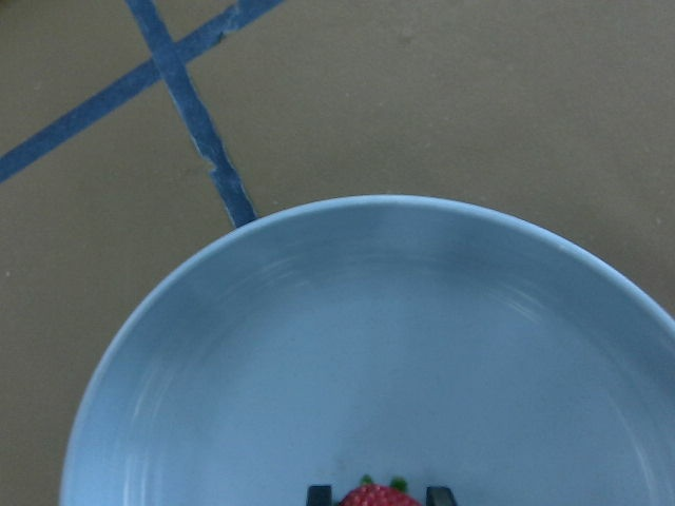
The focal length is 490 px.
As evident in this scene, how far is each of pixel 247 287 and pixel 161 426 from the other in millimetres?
57

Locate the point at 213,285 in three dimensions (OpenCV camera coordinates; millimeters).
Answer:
(-40, 11, 155)

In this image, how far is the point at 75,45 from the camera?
0.194m

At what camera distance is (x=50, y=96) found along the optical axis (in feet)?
0.639

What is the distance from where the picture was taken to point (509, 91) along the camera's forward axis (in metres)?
0.159

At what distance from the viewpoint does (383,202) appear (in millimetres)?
138

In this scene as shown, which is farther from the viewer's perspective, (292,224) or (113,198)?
(113,198)

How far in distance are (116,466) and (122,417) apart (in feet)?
0.055

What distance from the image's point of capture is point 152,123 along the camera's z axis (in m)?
0.185

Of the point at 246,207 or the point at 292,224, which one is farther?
the point at 246,207

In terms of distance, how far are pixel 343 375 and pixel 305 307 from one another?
26mm

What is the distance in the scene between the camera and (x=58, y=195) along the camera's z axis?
192mm

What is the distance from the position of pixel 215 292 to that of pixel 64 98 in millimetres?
108

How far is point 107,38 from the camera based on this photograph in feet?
0.626

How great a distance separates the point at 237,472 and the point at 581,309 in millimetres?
122

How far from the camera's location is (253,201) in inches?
6.90

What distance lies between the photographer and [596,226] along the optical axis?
15.1cm

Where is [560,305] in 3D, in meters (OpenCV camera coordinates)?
(0.065, 0.016, 0.142)

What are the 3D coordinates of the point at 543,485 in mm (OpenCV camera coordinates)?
(62, 71, 147)

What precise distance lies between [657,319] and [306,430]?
0.357 ft

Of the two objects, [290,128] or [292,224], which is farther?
[290,128]
